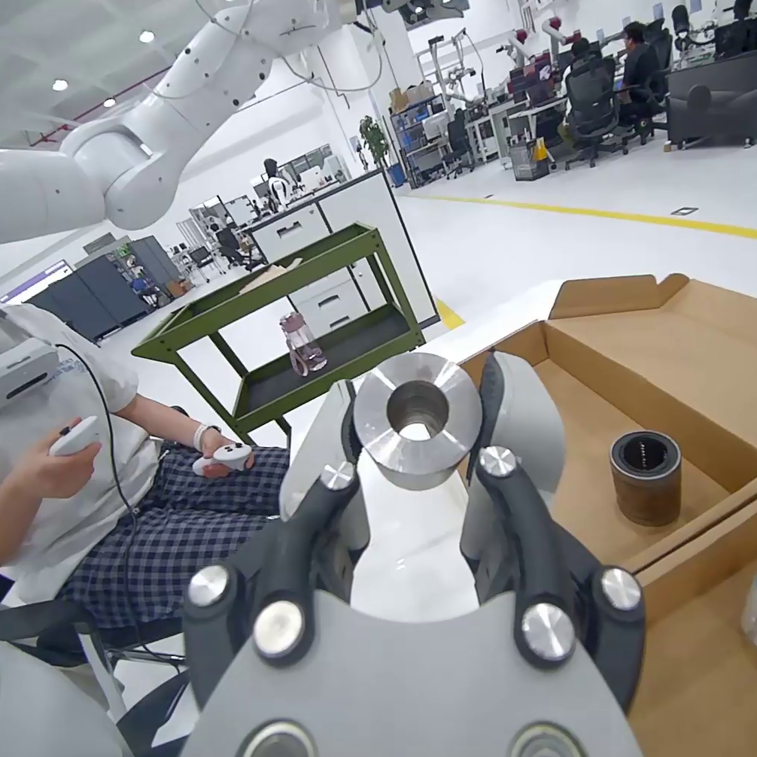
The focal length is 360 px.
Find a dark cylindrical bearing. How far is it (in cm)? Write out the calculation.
Position in the image: (644, 459)
Edges: (646, 430), (646, 525)
Apparent span = 525 - 430 = 95 px
Actual span ~ 8.2 cm
Depth = focal length * actual span / apparent span = 360 * 8.2 / 95 = 31.1 cm
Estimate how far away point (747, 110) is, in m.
2.463
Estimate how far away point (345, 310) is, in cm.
194.9
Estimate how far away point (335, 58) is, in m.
5.293
